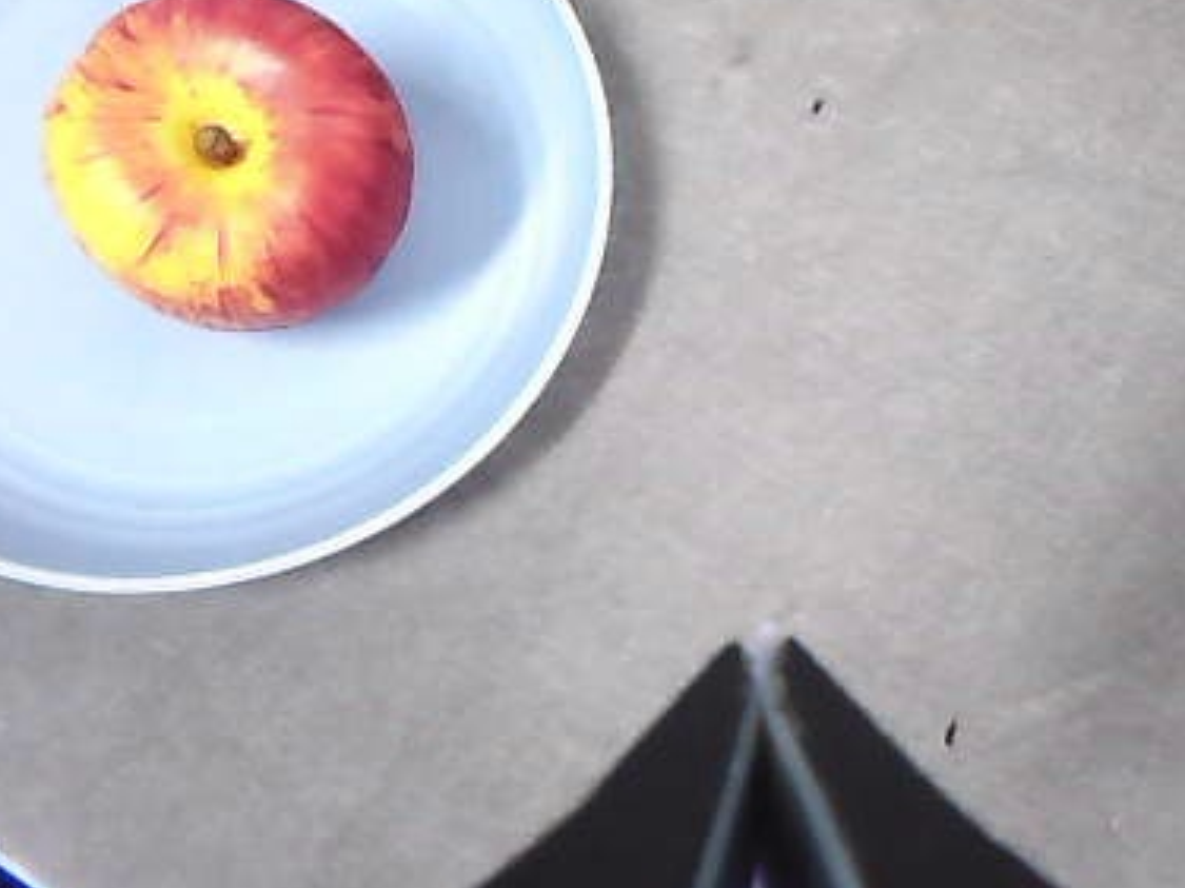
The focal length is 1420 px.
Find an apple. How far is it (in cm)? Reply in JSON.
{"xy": [225, 137], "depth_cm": 29.6}
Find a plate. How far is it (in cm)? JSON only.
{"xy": [52, 431], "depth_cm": 32.9}
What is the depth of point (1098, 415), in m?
0.358
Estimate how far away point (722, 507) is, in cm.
34.4
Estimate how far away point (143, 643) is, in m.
0.322
